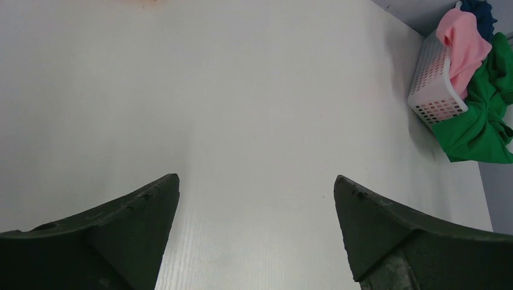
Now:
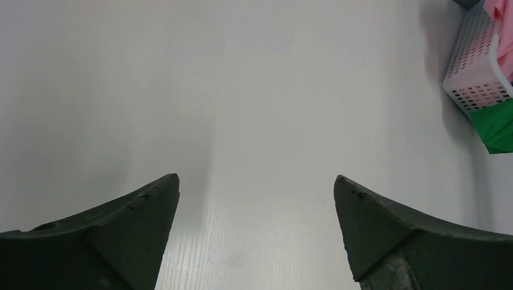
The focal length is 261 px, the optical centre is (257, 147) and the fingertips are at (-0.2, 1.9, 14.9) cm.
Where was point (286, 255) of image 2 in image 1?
[271, 255]
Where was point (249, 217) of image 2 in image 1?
[236, 219]
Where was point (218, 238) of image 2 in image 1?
[208, 239]
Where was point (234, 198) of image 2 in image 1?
[220, 201]
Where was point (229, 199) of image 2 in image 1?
[216, 201]
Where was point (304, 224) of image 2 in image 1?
[288, 226]
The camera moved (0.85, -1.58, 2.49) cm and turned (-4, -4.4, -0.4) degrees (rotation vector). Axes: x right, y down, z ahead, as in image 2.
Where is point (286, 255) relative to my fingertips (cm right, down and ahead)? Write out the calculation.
In image 1: (271, 255)
Lens distortion: small
Corrected for the turn = (271, 255) rotated by (4, 4.4, 0.4) degrees = (290, 235)
Parallax in y = 235 - 255 = -20 px
Pixels from centre = 235 - 147 = 88 px
Depth = (focal length · move down - pixels from centre · move ahead) / parallax = (261 · (-1.58) - 88 · 2.49) / (-20) = (-412.38 - 219.12) / (-20) = -631.5 / (-20) = 31.6 cm
Right of the camera = (x - centre x) · depth / focal length = (286 - 257) · 31.6 / 261 = 3.5 cm
Down from the camera = (y - centre y) · depth / focal length = (255 - 147) · 31.6 / 261 = 13.1 cm
From the fingertips = (right, down, depth) - fingertips = (3.5, 13.1, 31.6) - (-0.2, 1.9, 14.9) = (3.7, 11.2, 16.7) cm
Between the fingers? no
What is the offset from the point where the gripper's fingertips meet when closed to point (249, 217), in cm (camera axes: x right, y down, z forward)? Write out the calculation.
In image 1: (236, 219)
Lens distortion: small
Corrected for the turn = (236, 219) rotated by (4, 4.4, 0.4) degrees = (256, 199)
Parallax in y = 199 - 217 = -18 px
Pixels from centre = 199 - 147 = 52 px
Depth = (focal length · move down - pixels from centre · move ahead) / parallax = (261 · (-1.58) - 52 · 2.49) / (-18) = (-412.38 - 129.48) / (-18) = -541.86 / (-18) = 30.1 cm
Right of the camera = (x - centre x) · depth / focal length = (249 - 257) · 30.1 / 261 = -0.9 cm
Down from the camera = (y - centre y) · depth / focal length = (217 - 147) · 30.1 / 261 = 8.1 cm
From the fingertips = (right, down, depth) - fingertips = (-0.9, 8.1, 30.1) - (-0.2, 1.9, 14.9) = (-0.7, 6.2, 15.2) cm
Between the fingers? no
